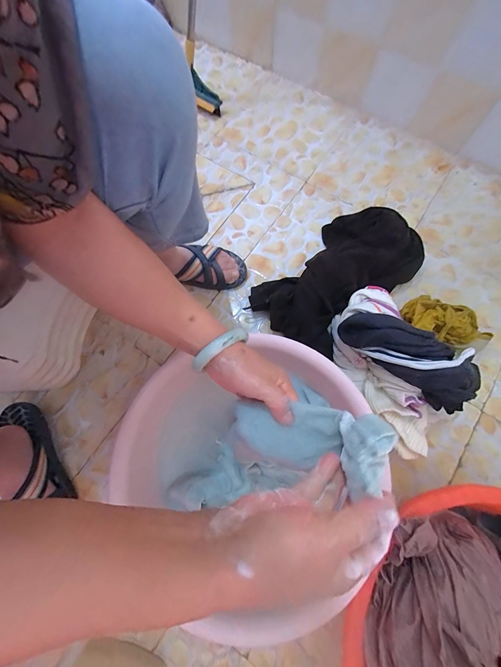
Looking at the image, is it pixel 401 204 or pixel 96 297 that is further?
pixel 401 204

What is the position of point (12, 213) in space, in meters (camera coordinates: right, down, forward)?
(-0.183, -0.092, 0.212)

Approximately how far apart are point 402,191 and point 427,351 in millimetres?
490

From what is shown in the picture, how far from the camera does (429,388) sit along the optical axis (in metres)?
0.426

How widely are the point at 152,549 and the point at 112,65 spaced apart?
0.329 metres

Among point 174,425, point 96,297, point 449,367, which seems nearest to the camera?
point 96,297

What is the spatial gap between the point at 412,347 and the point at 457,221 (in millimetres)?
464

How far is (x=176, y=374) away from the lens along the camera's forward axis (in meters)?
0.483

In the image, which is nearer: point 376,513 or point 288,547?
point 288,547

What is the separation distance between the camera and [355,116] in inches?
29.84

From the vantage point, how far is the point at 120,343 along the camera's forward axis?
0.609 metres

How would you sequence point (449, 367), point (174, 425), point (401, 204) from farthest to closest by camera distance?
1. point (401, 204)
2. point (174, 425)
3. point (449, 367)

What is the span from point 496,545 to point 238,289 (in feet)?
2.033

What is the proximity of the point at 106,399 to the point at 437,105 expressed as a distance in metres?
1.323

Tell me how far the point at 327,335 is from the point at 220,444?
0.957 feet

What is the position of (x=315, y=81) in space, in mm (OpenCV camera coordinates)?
(185, -714, 780)

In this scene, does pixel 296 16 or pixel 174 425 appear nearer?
pixel 174 425

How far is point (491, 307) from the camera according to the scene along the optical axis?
0.605 m

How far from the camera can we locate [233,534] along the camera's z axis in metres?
0.187

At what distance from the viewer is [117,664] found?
0.418 metres

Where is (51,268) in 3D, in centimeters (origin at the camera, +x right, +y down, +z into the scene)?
(-19.0, -6.2, 26.3)

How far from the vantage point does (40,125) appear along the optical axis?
0.592 ft

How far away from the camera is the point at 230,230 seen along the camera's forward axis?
2.275 feet
